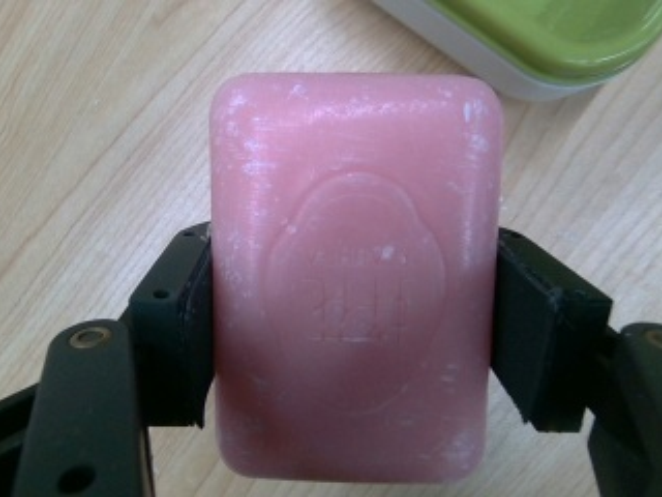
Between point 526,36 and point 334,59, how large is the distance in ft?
0.189

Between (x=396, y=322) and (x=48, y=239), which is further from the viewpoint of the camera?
(x=48, y=239)

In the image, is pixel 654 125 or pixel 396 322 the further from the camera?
pixel 654 125

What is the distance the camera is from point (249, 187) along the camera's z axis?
0.223 feet

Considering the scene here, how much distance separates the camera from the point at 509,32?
108mm

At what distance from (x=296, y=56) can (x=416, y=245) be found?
0.095m

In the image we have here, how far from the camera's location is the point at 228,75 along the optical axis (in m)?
0.142

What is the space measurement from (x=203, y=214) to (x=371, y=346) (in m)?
0.092

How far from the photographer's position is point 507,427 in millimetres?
156

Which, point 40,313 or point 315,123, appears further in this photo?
point 40,313

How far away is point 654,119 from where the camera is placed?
14.6cm

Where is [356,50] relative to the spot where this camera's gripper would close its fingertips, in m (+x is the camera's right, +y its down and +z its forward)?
(0.006, -0.064, 0.030)

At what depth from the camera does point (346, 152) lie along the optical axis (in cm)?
6.8

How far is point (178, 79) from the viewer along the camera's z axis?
5.58 inches

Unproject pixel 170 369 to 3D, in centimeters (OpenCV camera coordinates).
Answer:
(-2.5, 1.9, 6.9)

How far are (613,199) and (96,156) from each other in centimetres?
16.9

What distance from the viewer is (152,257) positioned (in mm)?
148

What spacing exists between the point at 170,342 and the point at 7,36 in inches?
5.40

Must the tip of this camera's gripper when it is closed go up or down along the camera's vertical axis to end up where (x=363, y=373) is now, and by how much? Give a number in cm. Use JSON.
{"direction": "down", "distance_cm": 1.9}

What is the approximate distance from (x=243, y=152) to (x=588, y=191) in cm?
12.5

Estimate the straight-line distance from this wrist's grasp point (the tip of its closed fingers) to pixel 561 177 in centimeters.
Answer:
8.3

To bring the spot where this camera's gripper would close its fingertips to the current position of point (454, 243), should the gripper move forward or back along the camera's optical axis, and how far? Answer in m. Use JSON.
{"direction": "back", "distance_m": 0.037}

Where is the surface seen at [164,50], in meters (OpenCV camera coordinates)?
(-0.054, -0.064, 0.141)

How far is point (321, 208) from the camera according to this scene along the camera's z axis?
0.069 m

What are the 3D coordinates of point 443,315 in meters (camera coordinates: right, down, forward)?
(0.018, 0.011, 0.075)
